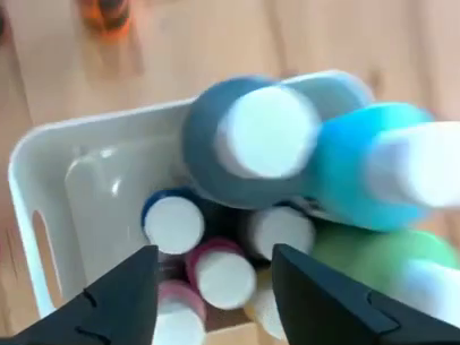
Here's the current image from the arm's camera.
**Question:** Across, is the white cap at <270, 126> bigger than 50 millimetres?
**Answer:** no

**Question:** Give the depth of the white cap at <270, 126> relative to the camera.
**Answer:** approximately 10.8 centimetres

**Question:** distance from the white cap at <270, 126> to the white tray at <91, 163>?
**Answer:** approximately 18.2 centimetres

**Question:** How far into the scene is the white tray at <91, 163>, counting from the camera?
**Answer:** approximately 26.4 centimetres

